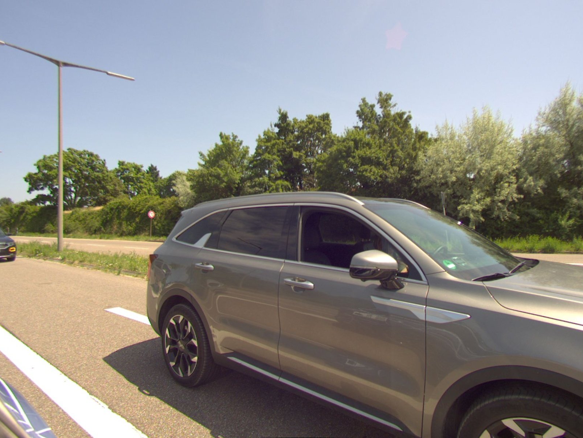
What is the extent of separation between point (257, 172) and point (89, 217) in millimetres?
29077

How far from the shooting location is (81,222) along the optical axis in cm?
5034

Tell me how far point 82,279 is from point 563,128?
25240 millimetres

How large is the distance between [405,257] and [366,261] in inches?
27.6

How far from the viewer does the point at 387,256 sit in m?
3.14

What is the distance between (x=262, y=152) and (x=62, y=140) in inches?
580

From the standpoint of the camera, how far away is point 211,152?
35039 millimetres

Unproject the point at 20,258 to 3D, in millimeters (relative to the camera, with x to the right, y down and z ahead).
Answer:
(-12610, 1807, 17343)

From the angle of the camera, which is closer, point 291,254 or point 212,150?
point 291,254

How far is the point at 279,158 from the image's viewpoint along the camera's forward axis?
31.4 m

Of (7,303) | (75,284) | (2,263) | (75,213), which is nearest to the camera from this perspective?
(7,303)

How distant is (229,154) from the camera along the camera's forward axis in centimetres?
3036

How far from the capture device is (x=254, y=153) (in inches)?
1159

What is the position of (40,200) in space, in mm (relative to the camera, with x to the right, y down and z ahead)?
(-38555, -2744, 57274)

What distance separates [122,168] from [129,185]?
418cm

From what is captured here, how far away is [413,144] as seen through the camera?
23.3 metres

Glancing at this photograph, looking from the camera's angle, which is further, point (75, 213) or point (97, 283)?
point (75, 213)

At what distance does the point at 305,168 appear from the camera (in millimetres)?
30106

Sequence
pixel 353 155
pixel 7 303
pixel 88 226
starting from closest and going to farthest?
1. pixel 7 303
2. pixel 353 155
3. pixel 88 226

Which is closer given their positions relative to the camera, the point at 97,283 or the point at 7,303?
the point at 7,303

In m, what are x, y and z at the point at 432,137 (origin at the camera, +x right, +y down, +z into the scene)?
(9.40, -5.23, 23.83)

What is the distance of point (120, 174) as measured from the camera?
81106mm

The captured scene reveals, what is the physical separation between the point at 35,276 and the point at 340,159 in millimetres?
16898
